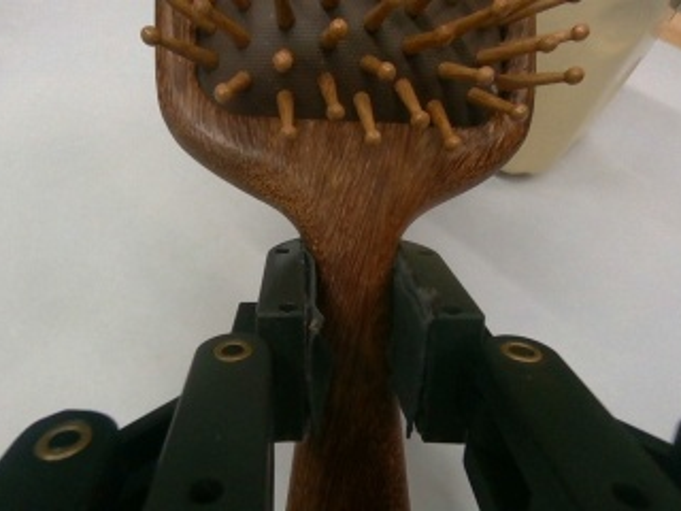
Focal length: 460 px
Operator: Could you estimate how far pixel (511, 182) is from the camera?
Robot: I'd say 23.8 cm.
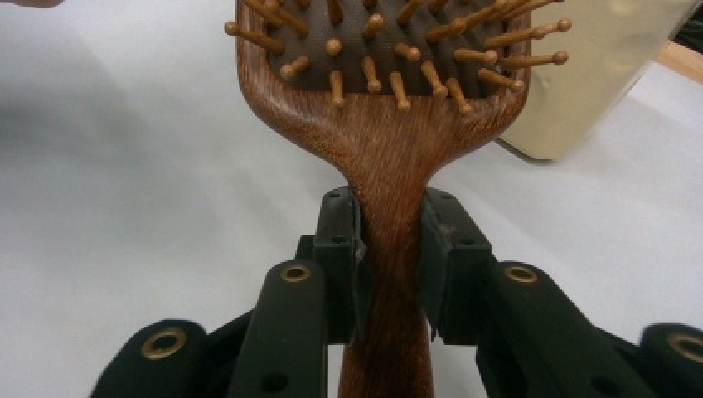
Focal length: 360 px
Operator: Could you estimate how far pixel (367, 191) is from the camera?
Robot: I'd say 8.5 cm.
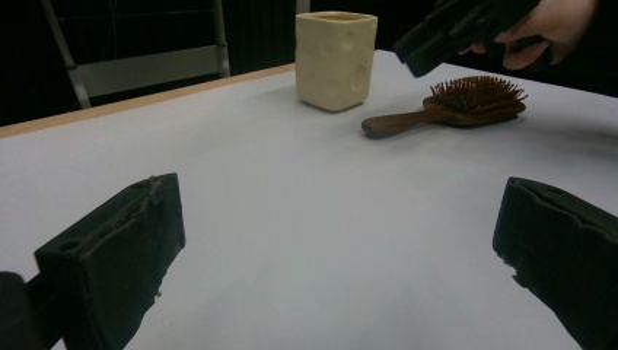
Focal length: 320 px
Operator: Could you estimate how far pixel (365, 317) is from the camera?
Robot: I'd say 17.4 cm.
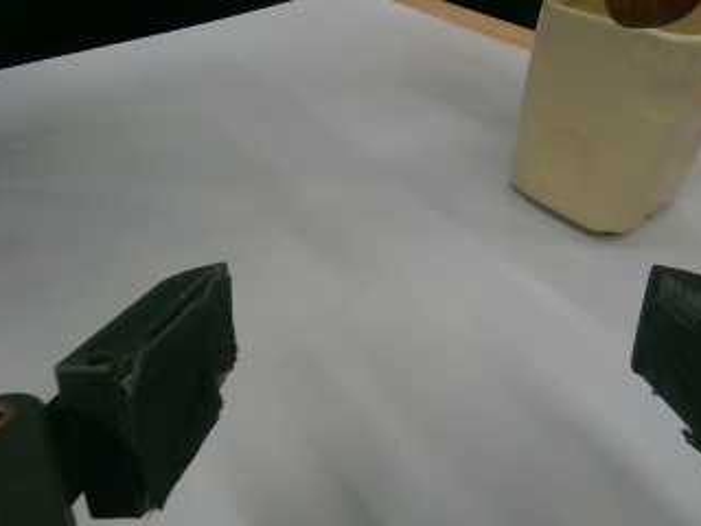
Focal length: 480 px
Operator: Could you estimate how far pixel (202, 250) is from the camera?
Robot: I'd say 26.8 cm.
